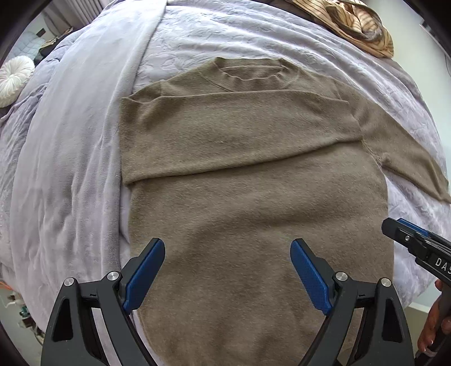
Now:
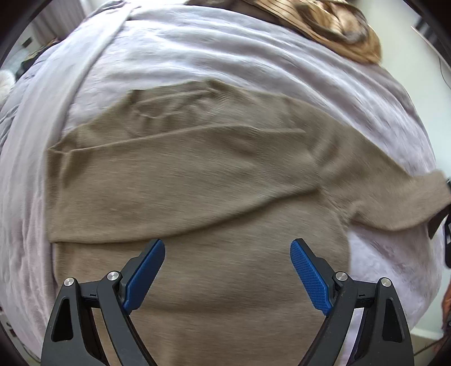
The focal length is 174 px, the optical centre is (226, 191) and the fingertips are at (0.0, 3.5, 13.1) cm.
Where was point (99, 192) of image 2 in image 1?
[199, 129]
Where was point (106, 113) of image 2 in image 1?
[191, 72]
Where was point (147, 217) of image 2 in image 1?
[254, 146]
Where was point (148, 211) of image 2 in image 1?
[255, 142]
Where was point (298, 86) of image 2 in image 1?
[338, 71]
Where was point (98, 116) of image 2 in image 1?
[182, 74]
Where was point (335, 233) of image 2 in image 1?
[375, 170]
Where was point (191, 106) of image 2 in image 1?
[273, 75]
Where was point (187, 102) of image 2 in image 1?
[268, 72]
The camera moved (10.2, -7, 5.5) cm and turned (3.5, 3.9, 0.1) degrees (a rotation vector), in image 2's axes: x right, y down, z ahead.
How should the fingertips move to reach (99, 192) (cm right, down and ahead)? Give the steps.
Same point in image 1: (199, 129)
Lens distortion: too large to triangulate
Depth by eye ~ 17.2 cm
Right of the camera ~ -15.7 cm
Down from the camera ~ 0.1 cm
Offset = (right, down, depth) - fingertips = (-15.7, 0.1, 17.2) - (0.0, 3.5, 13.1) = (-15.7, -3.4, 4.1) cm
If I closed now, would that point be between the fingertips? no
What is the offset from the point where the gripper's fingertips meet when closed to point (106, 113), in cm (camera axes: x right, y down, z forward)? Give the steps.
Same point in image 1: (191, 72)
Lens distortion: too large to triangulate
Depth by eye ~ 19.0 cm
Right of the camera ~ -17.5 cm
Down from the camera ~ -11.4 cm
Offset = (right, down, depth) - fingertips = (-17.5, -11.4, 19.0) - (0.0, 3.5, 13.1) = (-17.5, -14.9, 5.9) cm
If I closed now, would that point be between the fingertips? no
